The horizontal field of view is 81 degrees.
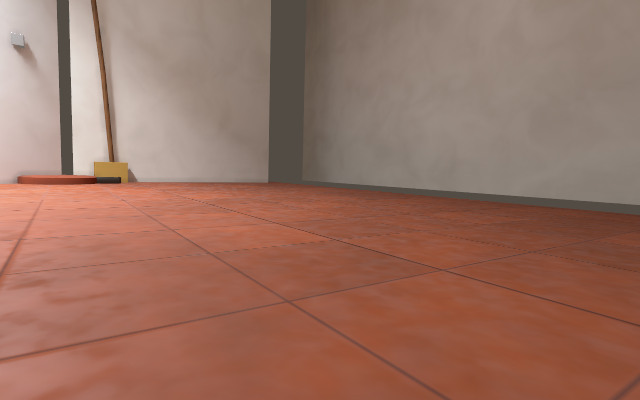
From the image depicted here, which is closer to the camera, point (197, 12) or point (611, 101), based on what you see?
point (611, 101)

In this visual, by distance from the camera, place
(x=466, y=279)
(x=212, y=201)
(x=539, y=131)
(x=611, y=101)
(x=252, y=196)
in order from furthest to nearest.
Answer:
1. (x=539, y=131)
2. (x=611, y=101)
3. (x=252, y=196)
4. (x=212, y=201)
5. (x=466, y=279)

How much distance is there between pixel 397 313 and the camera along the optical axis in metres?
0.431

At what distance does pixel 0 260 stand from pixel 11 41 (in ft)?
9.627

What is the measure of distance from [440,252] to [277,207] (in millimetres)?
910

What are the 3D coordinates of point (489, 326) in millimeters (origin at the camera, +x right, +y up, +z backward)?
(182, -136, -401)

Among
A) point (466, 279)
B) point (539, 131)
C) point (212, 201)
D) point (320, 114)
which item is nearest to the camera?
point (466, 279)

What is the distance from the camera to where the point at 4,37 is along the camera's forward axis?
2635 mm

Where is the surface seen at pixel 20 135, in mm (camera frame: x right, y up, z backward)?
(-2225, 479, -2773)

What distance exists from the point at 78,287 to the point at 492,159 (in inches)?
123.22

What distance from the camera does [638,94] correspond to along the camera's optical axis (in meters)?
2.276

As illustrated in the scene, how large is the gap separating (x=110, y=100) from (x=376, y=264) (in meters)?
3.446

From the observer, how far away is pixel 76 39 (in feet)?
10.284

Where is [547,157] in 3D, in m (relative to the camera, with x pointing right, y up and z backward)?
(1.653, 0.309, -2.712)

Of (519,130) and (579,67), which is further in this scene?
(519,130)

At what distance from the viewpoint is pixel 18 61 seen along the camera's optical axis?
2.735m

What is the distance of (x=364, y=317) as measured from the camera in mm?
416

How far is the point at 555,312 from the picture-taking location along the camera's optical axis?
44.7cm

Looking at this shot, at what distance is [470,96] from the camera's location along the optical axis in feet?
10.532

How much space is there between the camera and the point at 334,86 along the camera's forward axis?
189.05 inches

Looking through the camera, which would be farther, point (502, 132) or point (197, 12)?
point (197, 12)

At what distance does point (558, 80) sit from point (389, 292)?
9.302 feet

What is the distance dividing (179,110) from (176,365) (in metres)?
3.708
